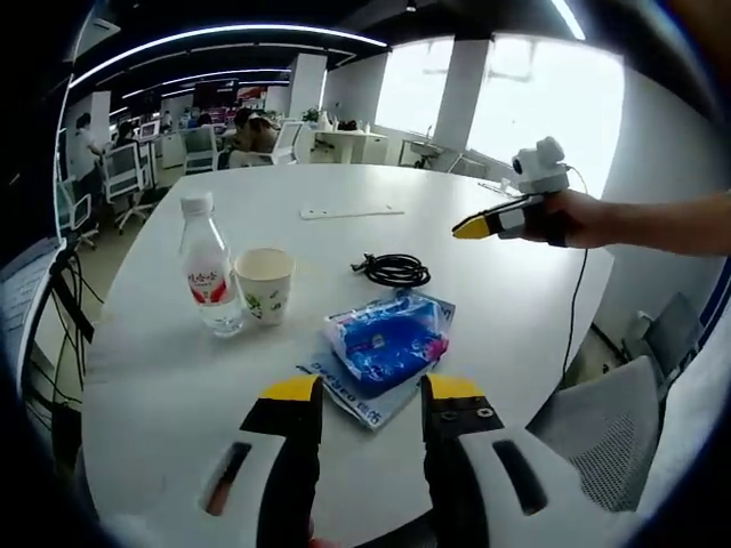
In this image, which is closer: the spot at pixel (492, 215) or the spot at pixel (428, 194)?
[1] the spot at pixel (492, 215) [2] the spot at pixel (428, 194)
[1] the spot at pixel (492, 215)
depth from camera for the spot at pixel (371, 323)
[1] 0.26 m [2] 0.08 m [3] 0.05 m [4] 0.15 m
[1] 0.26 m
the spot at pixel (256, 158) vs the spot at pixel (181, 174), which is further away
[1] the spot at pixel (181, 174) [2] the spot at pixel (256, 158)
[1] the spot at pixel (181, 174)
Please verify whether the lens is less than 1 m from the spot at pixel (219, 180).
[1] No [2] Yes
[2] Yes
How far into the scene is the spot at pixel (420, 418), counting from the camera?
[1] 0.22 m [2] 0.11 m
[1] 0.22 m
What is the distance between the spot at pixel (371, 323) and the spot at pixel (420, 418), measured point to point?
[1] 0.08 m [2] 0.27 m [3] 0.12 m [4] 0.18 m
[3] 0.12 m
